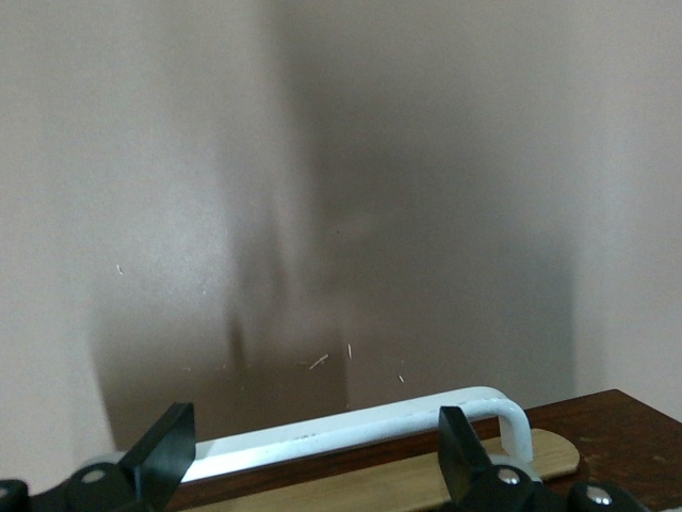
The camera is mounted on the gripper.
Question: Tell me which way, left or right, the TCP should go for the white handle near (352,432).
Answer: Right

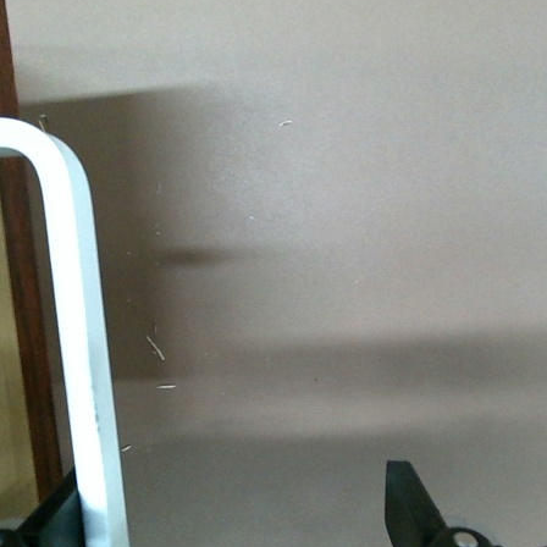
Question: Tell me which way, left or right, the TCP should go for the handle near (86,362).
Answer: Left

